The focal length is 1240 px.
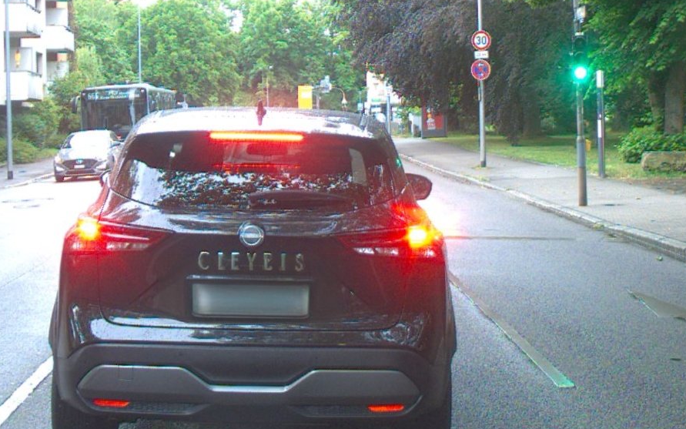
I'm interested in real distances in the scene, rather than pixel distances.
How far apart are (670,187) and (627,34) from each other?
961 centimetres

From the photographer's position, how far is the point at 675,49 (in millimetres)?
33063

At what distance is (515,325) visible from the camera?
9948 millimetres

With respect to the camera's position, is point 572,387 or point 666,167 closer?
point 572,387

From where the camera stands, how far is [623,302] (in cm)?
1127

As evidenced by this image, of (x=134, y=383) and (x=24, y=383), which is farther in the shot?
(x=24, y=383)

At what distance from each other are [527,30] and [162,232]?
5066 cm

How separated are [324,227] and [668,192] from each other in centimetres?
2171

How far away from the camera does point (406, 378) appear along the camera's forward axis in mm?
5153

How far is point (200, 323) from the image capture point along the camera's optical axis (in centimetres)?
512

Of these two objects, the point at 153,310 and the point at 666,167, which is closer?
the point at 153,310

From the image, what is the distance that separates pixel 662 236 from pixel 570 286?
529 cm

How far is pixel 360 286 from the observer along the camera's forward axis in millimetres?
5190

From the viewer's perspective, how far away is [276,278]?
5.14m

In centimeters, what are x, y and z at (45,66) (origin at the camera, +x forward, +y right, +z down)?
(6358, -1537, -726)

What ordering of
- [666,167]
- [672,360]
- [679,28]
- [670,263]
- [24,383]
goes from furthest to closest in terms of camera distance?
[679,28] > [666,167] > [670,263] > [672,360] > [24,383]

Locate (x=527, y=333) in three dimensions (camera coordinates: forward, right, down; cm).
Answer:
(954, 140, 86)

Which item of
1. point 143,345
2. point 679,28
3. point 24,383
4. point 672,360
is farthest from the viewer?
point 679,28

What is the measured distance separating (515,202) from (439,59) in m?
33.2

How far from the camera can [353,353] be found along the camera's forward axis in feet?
16.7

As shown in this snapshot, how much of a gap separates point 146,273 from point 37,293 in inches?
266

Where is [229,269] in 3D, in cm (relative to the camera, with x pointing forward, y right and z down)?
(513, -47, 22)

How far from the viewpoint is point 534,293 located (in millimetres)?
11796
